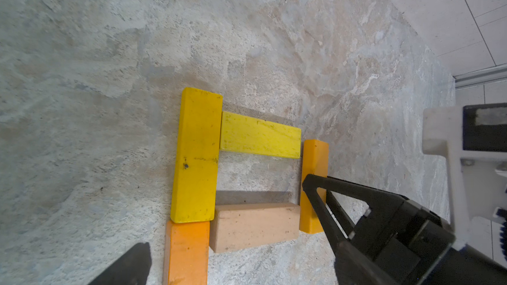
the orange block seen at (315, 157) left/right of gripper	right
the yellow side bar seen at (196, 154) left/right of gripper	left
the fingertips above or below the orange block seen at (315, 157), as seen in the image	below
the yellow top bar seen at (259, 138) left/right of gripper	right
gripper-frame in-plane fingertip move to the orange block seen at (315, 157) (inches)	right: 3.0, down: 0.8
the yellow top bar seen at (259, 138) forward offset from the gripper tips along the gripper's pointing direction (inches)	3.4
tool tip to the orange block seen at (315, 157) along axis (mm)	110
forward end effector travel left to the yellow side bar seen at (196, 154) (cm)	5.6
